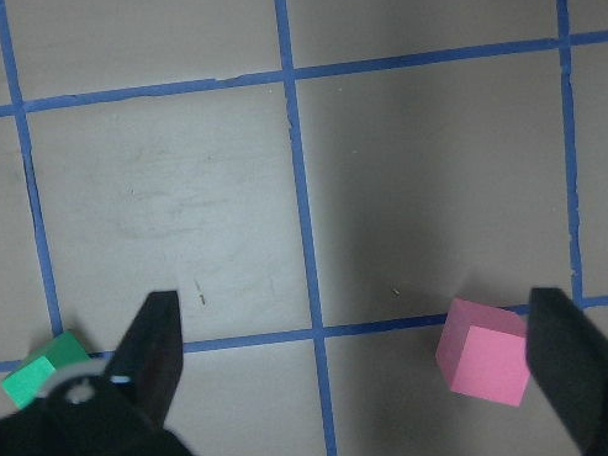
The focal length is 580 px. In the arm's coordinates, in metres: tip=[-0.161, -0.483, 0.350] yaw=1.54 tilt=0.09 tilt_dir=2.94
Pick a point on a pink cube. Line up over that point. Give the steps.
Pink cube: pixel (481, 360)
Where the gripper would land: (328, 158)
Offset right in the image ≈ 0.122 m
Offset up in the image ≈ -0.161 m
Image right, in the arm's axes = (cos(yaw), sin(yaw)) = (cos(1.54), sin(1.54)) = (0.031, 1.000)
Image up, in the arm's axes = (-sin(yaw), cos(yaw)) = (-1.000, 0.031)
Move = offset right × image right + offset up × image up = 0.122 × (0.031, 1.000) + (-0.161) × (-1.000, 0.031) = (0.165, 0.117) m
New position = tip + move = (-0.161, -0.483) + (0.165, 0.117) = (0.004, -0.366) m
Distance to move = √(0.165² + 0.117²) = 0.202 m
Lined up before moving (within 0.02 m)? 0.202 ≥ 0.02, so no
